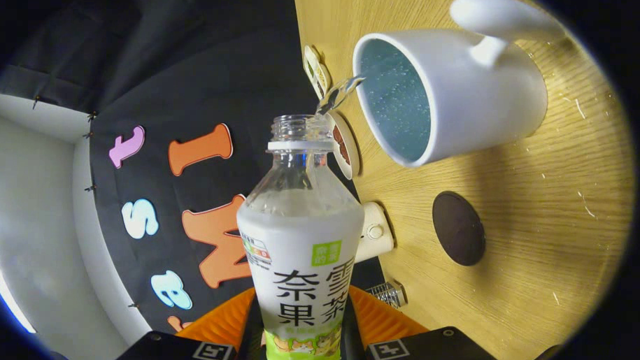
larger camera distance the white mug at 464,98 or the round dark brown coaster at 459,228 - the round dark brown coaster
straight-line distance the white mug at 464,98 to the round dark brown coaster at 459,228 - 194 mm
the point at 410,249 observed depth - 371 mm
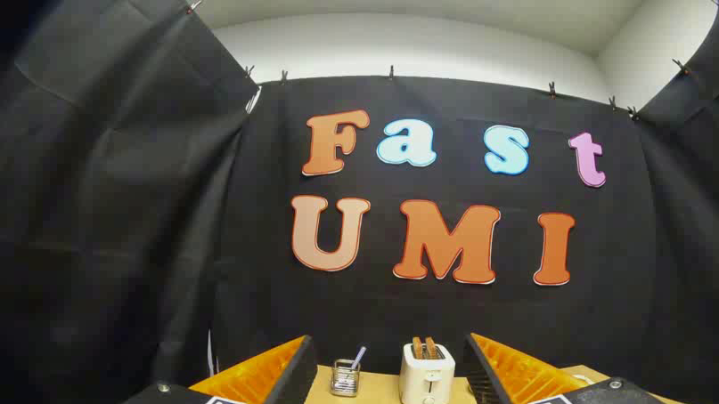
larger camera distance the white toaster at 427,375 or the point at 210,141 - the point at 210,141
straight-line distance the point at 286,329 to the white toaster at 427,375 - 573 mm
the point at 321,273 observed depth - 964 mm
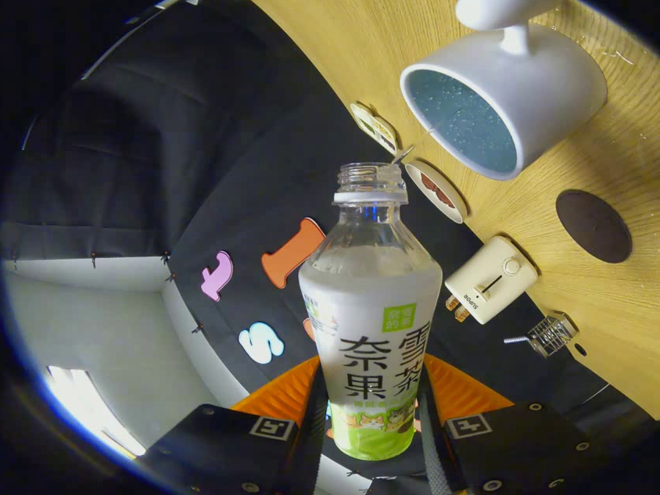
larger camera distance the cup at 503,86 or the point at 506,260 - the point at 506,260
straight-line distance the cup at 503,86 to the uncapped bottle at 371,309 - 97 mm
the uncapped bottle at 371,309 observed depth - 81 mm
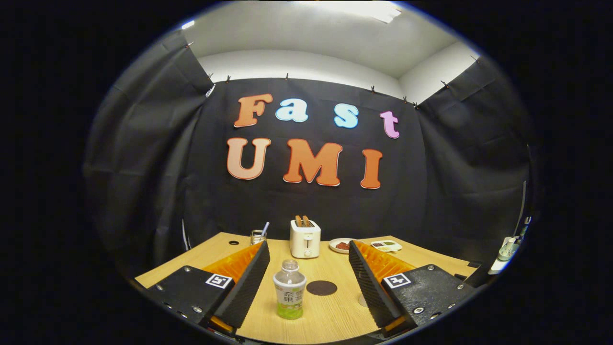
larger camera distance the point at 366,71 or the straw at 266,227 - the point at 366,71
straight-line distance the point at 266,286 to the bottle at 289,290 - 183 mm
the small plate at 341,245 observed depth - 672 mm
